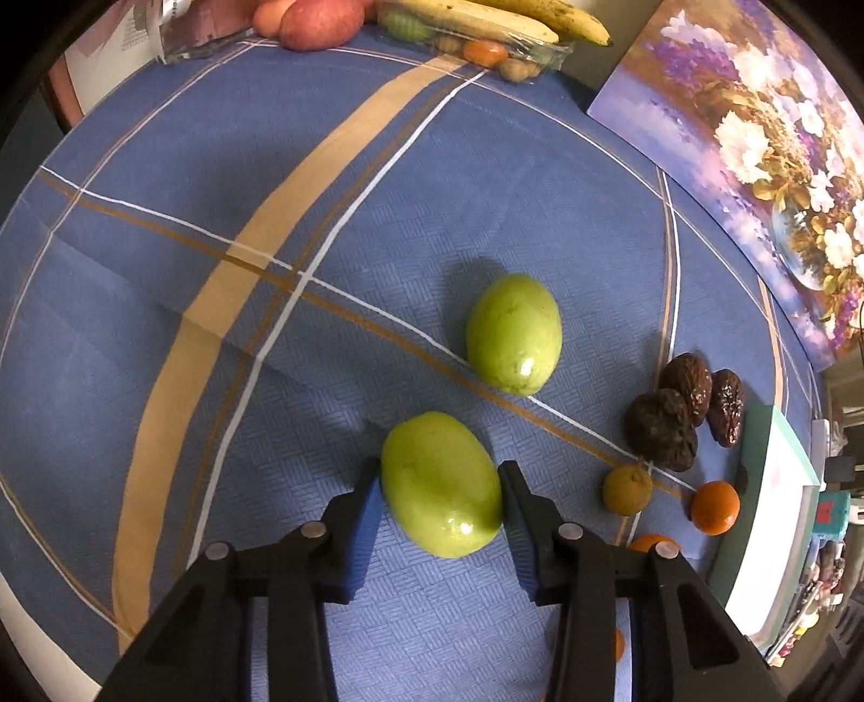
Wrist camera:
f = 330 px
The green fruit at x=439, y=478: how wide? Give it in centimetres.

3.6 centimetres

